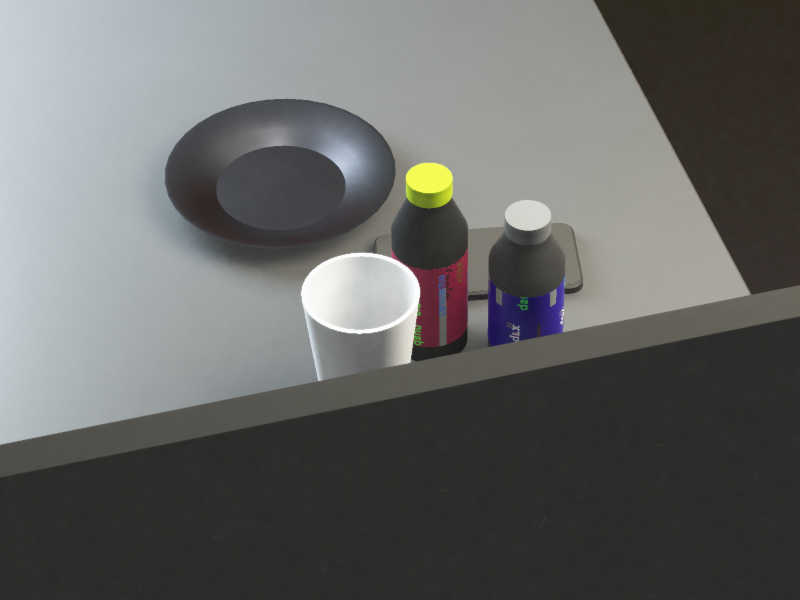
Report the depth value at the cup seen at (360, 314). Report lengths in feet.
6.3
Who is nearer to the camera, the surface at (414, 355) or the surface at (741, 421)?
surface at (741, 421)
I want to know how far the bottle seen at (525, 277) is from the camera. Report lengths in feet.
6.2
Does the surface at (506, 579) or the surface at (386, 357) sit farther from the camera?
surface at (386, 357)
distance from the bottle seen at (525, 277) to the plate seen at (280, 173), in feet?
0.9
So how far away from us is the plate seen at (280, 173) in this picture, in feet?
6.9
